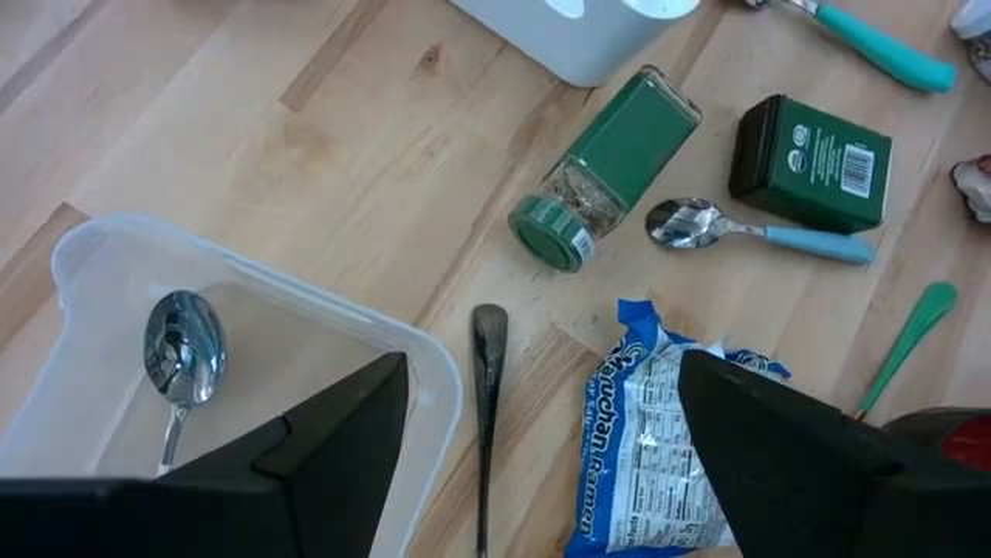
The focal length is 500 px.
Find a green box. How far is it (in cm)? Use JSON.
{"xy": [810, 171], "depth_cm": 28.1}
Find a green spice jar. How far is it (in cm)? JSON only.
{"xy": [607, 169], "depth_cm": 23.9}
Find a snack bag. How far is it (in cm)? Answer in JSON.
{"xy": [648, 516], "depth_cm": 23.0}
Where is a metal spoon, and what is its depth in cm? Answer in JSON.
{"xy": [183, 332], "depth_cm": 20.3}
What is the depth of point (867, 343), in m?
0.312
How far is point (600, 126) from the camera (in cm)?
24.3
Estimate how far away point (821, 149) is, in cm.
28.4
